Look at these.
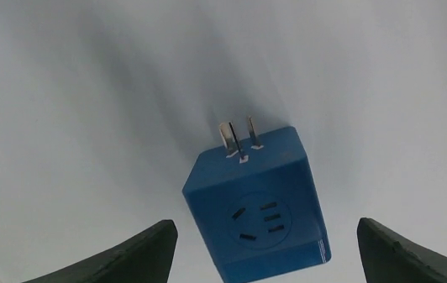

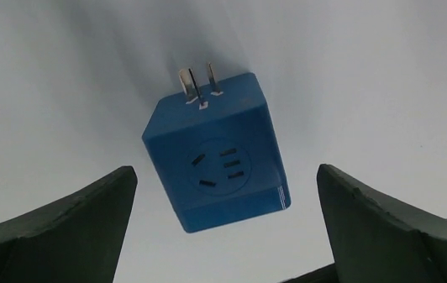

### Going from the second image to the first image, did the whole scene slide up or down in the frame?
down

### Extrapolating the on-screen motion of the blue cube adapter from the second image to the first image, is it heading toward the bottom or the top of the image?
the bottom

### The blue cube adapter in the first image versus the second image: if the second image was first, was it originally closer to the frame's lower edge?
no

